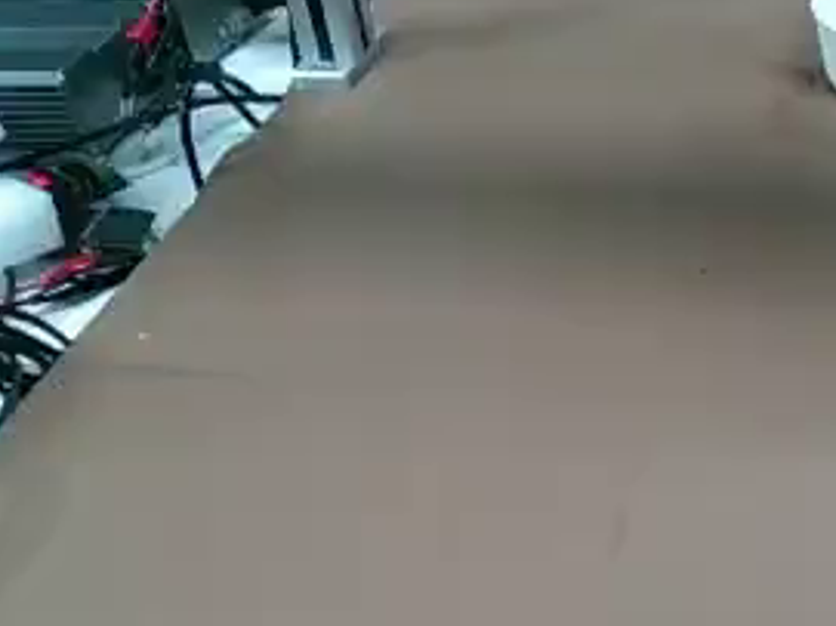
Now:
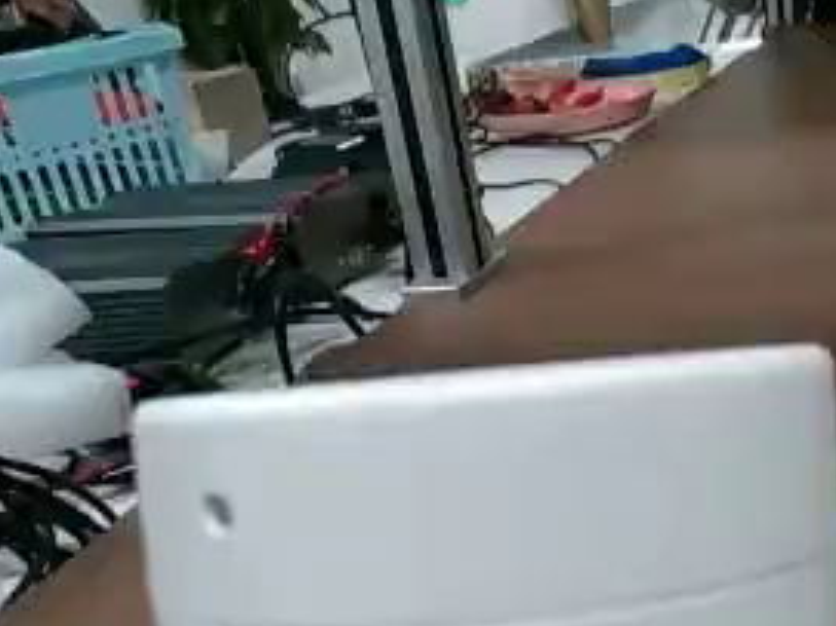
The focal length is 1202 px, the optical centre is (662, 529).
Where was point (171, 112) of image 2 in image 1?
out of view
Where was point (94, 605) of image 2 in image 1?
[78, 431]
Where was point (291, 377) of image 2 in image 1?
[198, 177]
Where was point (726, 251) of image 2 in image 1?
[603, 38]
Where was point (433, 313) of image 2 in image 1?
[324, 106]
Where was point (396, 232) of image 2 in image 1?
out of view
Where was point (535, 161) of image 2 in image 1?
out of view
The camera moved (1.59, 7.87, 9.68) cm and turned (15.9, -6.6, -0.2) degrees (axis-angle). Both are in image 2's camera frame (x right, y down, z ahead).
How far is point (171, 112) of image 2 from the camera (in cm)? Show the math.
Match in image 1: out of view, so can't triangulate
Estimated depth ≈ 111.0 cm
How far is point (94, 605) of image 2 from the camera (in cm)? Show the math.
Match in image 1: (78, 431)
Lens distortion: small
With the camera's turn undone = (78, 431) rotated by (-15.9, 6.6, 0.2) degrees = (234, 763)
Shift in y = 763 − 605 = 158 px
Pixels from centre = 763 − 529 = 234 px
Depth = (focal length × move down − pixels from centre × move ahead) / shift = (1202 × 7.87 − 234 × 9.68) / 158 = (9459.74 − 2265.12) / 158 = 7194.62 / 158 = 45.5 cm
